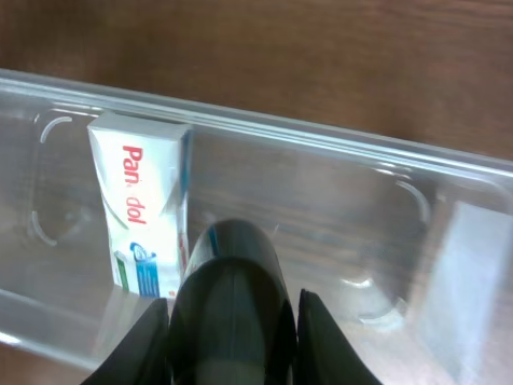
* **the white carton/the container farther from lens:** The container
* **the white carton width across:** 4.7 cm
